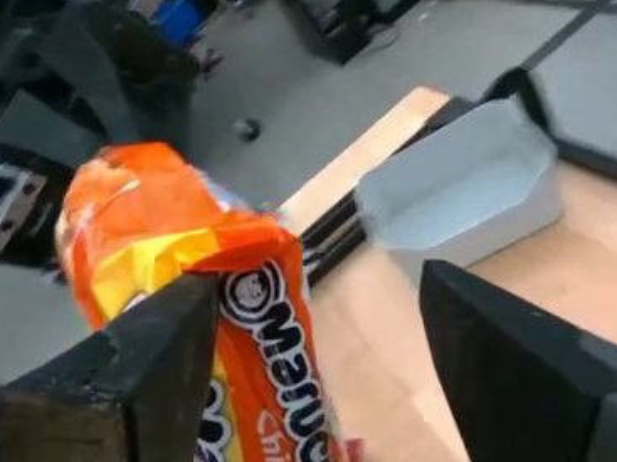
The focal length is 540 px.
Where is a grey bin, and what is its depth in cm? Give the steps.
Pixel: (458, 195)
Opposite edges: (433, 135), (492, 252)
Apparent size = sqrt((492 - 433)^2 + (252 - 135)^2) = 131 px
Actual size ≈ 15.1 cm
Distance = focal length * actual size / apparent size = 540 * 15.1 / 131 = 62.2 cm
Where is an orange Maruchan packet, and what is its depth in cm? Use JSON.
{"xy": [148, 229], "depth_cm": 11.5}
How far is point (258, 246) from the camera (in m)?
0.104
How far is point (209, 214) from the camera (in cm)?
11.4
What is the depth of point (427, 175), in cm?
65.4
